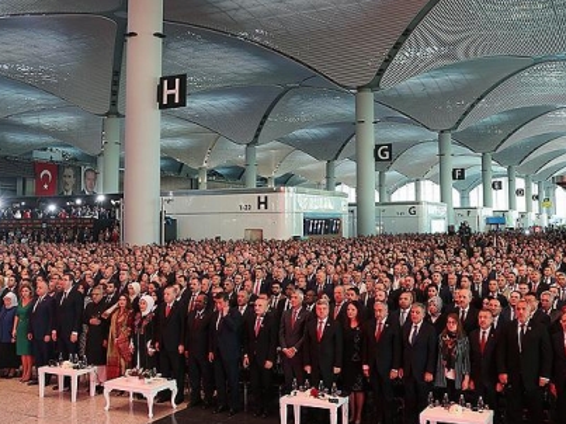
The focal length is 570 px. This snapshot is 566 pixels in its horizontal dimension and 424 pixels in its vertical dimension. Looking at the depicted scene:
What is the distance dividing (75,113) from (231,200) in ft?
71.1

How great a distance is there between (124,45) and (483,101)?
2333 centimetres

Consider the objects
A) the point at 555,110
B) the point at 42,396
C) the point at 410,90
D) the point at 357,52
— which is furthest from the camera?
the point at 555,110

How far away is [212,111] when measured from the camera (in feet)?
140

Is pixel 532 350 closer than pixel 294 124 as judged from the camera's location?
Yes

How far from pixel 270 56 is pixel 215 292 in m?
24.7

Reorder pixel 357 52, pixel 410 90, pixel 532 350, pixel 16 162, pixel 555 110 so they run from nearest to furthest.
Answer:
pixel 532 350 < pixel 357 52 < pixel 410 90 < pixel 555 110 < pixel 16 162

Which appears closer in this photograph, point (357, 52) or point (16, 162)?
point (357, 52)

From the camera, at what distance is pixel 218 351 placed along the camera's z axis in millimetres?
7330

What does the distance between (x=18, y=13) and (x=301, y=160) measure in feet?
154

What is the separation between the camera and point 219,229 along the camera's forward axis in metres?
26.2

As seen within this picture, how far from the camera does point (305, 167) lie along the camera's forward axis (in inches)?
2823

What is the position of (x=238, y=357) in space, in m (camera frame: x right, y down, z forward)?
(-0.57, 1.86, 7.34)

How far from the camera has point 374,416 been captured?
7053mm

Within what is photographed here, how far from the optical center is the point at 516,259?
1326cm

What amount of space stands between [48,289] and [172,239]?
1739 centimetres

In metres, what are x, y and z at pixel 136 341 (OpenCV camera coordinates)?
(-2.16, 1.93, 8.58)

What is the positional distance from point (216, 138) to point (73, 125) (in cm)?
1349

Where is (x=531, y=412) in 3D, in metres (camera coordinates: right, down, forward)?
(2.65, 2.13, 5.94)

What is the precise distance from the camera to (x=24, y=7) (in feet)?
76.7

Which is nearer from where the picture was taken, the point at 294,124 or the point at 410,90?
the point at 410,90

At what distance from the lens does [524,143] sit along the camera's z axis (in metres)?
61.9

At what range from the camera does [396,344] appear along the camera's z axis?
6436 millimetres
